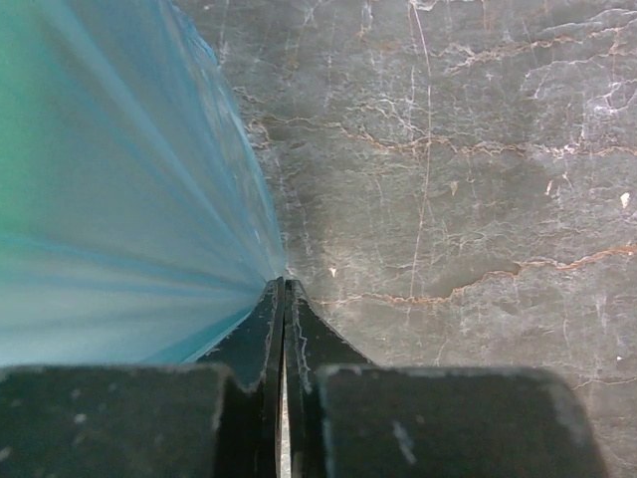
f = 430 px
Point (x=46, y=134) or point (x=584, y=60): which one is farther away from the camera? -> point (x=584, y=60)
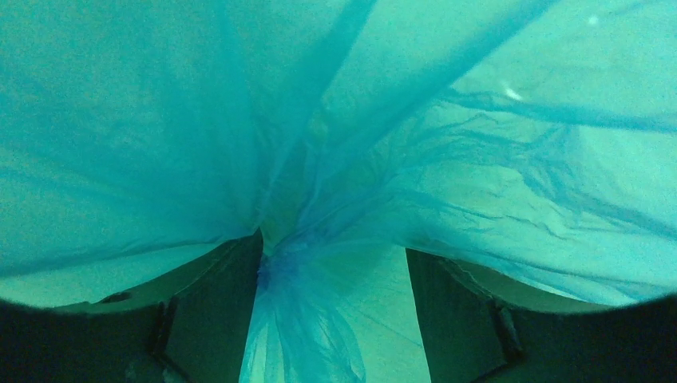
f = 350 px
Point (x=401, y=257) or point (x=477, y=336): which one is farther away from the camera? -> point (x=401, y=257)
